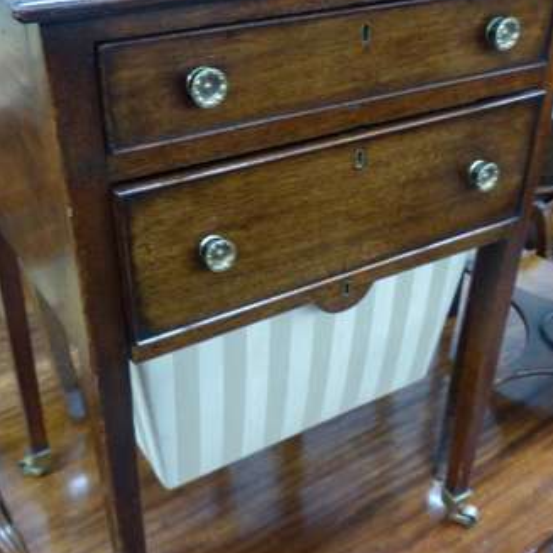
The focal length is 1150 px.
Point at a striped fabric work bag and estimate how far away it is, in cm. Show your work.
Position in the image: (286, 372)
Edge pixels: (137, 440), (459, 281)
Size in pixels = √((459 - 137)² + (440 - 281)²) = 359 px
True size ≈ 40.7 cm
Depth = focal length · true size / size in pixels = 1150 · 40.7 / 359 = 130.4 cm
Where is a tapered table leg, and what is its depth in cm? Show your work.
Position in the image: (477, 367)
Edge pixels: (450, 516), (504, 239)
Size in pixels = √((504 - 450)² + (516 - 239)²) = 282 px
True size ≈ 31.2 cm
Depth = focal length · true size / size in pixels = 1150 · 31.2 / 282 = 127.2 cm
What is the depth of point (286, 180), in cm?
102.2
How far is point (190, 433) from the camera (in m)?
1.268
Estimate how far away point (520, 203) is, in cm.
117.7
